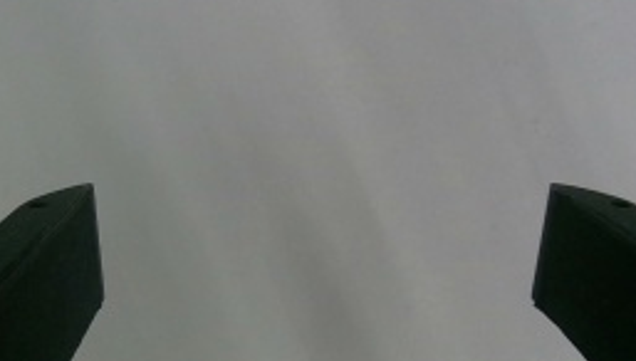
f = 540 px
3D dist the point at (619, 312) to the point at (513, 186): 11.3 cm
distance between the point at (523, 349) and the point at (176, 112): 14.5 cm
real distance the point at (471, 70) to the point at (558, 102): 3.1 cm
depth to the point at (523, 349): 19.3 cm
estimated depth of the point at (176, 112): 18.2 cm
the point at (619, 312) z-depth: 8.2 cm
